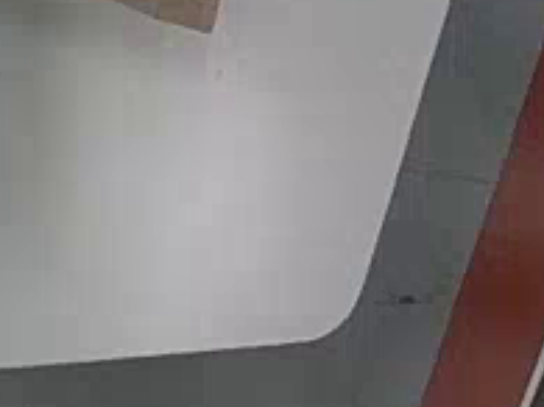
* **Euclidean distance the spot at (140, 110) to the spot at (244, 355) (meters):** 1.3
* **nearer item, the spot at (160, 185) vs the spot at (492, 330):** spot at (160, 185)
* **the spot at (500, 321) distance from viewpoint (meters):** 2.4
* **the spot at (294, 352) to the spot at (160, 185) straight line (meters):** 1.4
